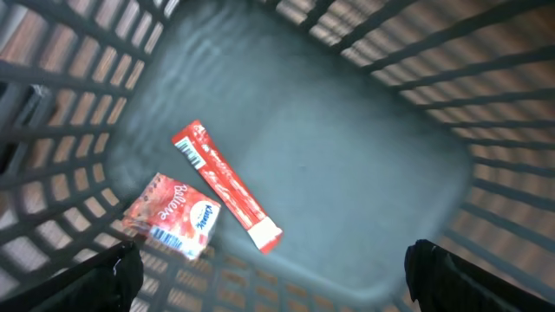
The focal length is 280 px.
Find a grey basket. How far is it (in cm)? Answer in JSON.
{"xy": [386, 142], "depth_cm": 31.1}
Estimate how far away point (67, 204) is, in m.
0.209
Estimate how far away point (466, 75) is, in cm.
21.4
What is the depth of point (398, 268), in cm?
33.6
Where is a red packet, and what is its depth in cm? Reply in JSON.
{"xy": [193, 142], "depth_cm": 27.9}
